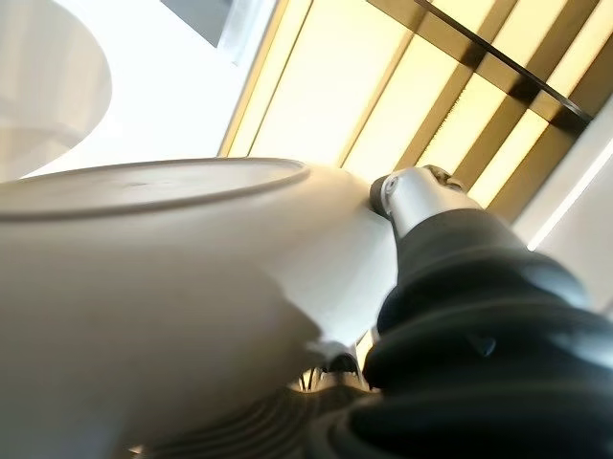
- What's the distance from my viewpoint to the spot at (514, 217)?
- Approximately 79cm.
